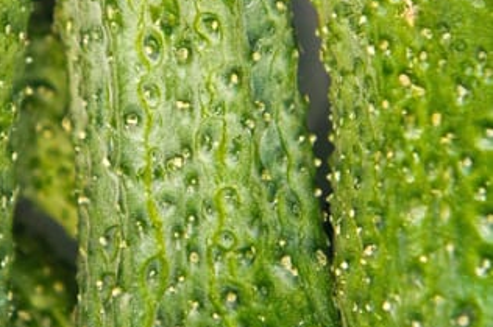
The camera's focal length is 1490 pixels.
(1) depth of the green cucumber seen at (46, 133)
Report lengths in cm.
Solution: About 23.8cm.
